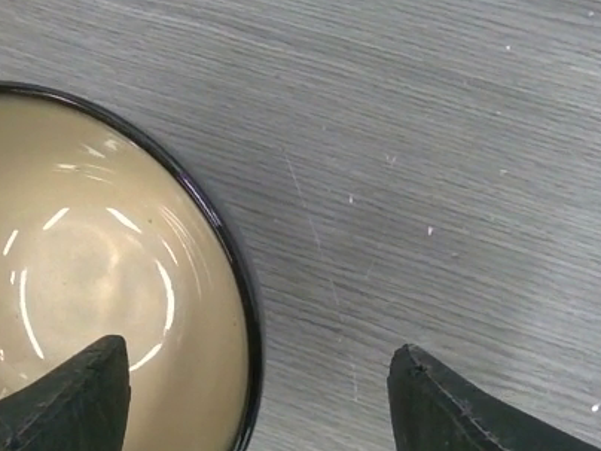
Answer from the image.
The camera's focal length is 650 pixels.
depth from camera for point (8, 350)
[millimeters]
187 millimeters
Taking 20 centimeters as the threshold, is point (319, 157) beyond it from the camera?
yes
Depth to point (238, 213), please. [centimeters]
28 centimeters
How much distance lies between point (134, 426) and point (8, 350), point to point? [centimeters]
5 centimeters
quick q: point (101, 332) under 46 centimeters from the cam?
yes
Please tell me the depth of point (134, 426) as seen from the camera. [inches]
7 inches
